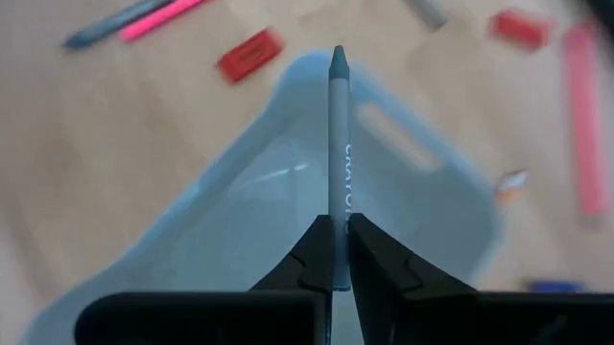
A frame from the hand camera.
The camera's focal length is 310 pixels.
1. How far does the surface at (382, 61) lie from the point of view of this shot? I need it in millimetres.
252 millimetres.
2. Depth-wise, the surface at (582, 307) or the surface at (440, 35): which comes first?
The surface at (582, 307).
3. Give me the depth of the surface at (493, 211). I need it in millimetres.
243 millimetres.
4. how far the surface at (516, 225) from the surface at (382, 61)
I need it in millimetres.
169 millimetres.
5. What's the distance from my viewpoint to the surface at (304, 224)? I need it in millimetres.
218 millimetres.
6. how far away is the surface at (516, 225) from the camera in this shot
I need it in millimetres.
244 millimetres.
